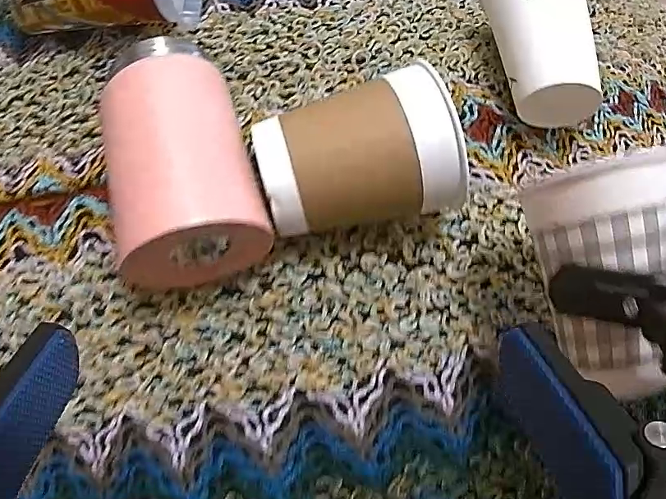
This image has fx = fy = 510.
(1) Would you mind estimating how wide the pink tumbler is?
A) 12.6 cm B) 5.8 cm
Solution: B)
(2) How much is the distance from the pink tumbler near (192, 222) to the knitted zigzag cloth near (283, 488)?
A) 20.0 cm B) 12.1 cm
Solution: B)
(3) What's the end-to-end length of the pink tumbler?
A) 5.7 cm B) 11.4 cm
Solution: B)
